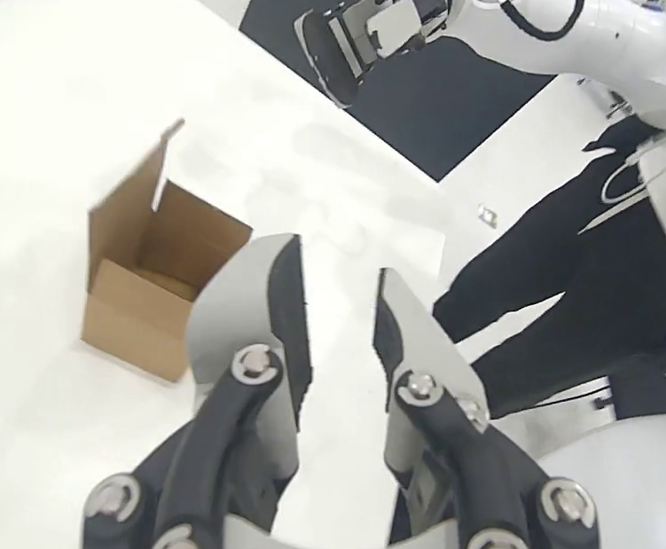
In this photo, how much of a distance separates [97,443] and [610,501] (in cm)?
39.2

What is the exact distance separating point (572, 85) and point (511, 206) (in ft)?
10.57

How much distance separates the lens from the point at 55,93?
0.42 m

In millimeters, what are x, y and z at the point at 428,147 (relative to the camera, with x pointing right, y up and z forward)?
(282, 372, 1242)

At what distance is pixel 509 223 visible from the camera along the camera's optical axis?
7.329 feet

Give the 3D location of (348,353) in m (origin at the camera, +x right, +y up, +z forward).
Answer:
(0.016, -0.082, 0.440)

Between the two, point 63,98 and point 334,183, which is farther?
point 334,183

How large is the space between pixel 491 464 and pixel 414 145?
4.149 ft

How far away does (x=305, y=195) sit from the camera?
52.4 cm

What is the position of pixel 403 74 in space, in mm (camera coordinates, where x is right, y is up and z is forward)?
(188, 528, 1118)

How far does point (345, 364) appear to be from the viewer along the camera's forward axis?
1.417 feet

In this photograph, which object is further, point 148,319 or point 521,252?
point 521,252

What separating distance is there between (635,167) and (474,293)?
43.2 centimetres

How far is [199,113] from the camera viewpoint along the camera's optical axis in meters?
0.50

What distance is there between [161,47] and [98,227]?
1.289 feet

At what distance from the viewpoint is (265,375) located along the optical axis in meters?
0.09

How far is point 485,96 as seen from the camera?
109.3cm

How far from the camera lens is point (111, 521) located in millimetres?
68

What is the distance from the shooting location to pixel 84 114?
0.42 m

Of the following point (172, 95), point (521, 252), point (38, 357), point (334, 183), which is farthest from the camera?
point (521, 252)

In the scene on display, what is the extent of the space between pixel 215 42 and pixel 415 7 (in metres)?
0.42

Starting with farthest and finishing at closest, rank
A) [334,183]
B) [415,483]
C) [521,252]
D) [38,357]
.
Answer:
[521,252] → [334,183] → [38,357] → [415,483]
